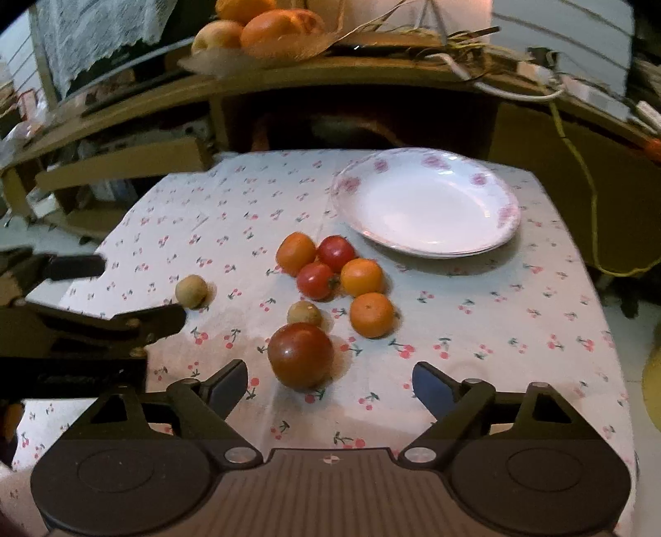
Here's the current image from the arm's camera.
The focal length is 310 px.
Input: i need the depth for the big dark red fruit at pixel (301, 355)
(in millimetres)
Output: Depth: 174 mm.
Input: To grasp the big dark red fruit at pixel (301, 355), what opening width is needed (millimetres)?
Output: Best guess: 38 mm.
